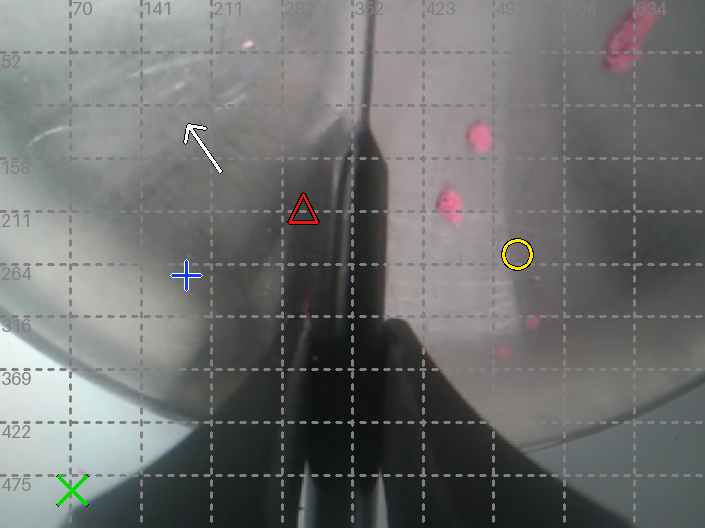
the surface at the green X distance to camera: 0.137 m.
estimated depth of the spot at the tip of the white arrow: 0.113 m.
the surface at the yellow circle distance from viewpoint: 0.137 m.
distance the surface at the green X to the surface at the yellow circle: 0.127 m.
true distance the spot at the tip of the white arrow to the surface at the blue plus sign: 0.033 m.
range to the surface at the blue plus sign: 0.121 m.
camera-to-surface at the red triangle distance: 0.122 m.
